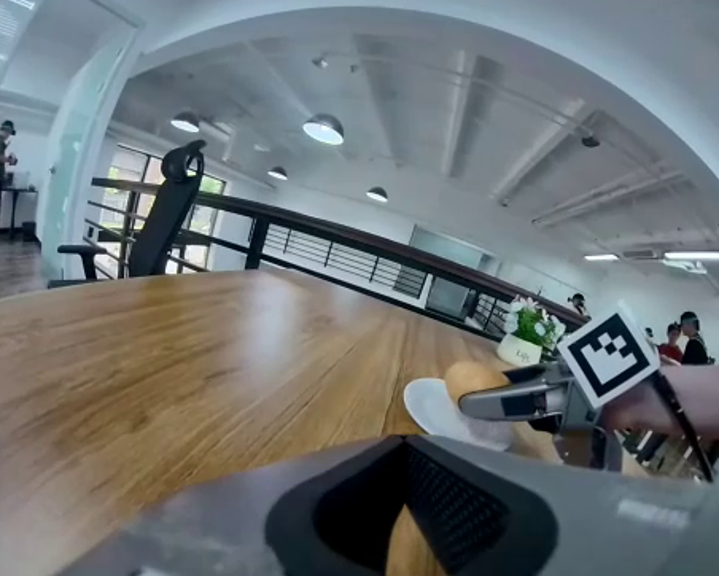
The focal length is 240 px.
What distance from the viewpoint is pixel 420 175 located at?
5.486 meters

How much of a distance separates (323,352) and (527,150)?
4.741 meters

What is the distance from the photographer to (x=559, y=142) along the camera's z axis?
240.4cm

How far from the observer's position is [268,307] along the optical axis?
48.2cm

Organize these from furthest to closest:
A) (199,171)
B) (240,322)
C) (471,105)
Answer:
(471,105)
(199,171)
(240,322)

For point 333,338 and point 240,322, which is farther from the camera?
point 333,338

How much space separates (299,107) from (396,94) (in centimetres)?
208.9

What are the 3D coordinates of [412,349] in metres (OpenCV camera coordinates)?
(0.112, 0.130, 0.488)

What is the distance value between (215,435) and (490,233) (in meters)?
6.367

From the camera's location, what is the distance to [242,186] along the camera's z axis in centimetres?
639.4

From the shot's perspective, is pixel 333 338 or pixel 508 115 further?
pixel 508 115

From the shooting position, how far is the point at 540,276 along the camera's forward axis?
5074 millimetres

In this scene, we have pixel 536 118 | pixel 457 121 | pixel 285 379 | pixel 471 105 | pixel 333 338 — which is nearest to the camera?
pixel 285 379

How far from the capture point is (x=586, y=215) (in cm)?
368.4

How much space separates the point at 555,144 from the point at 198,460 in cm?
428.6

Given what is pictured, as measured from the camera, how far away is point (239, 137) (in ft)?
15.048

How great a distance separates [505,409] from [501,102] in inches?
159.13

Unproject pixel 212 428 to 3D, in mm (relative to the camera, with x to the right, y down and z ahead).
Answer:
(-127, 114, 169)

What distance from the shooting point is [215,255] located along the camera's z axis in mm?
6152

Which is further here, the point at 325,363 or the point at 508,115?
the point at 508,115

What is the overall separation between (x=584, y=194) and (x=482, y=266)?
9.634 ft

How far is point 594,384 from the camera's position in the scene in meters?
0.128

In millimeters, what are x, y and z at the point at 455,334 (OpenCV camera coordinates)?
(307, 149, 717)
